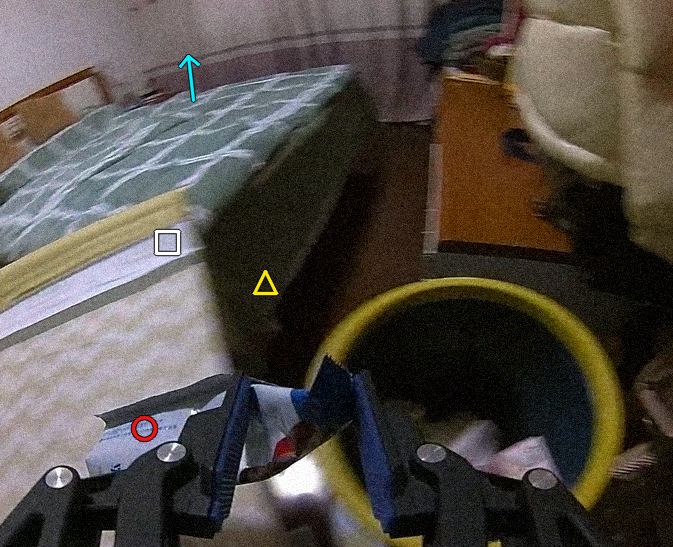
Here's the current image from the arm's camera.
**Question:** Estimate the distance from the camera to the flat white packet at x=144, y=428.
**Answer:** ~12.0cm

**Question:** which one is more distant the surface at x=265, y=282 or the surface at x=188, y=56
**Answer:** The surface at x=188, y=56

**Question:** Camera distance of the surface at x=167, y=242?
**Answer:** ~34.7cm

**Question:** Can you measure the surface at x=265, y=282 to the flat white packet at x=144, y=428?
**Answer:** ~89.0cm

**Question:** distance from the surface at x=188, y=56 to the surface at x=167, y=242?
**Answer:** ~331.4cm

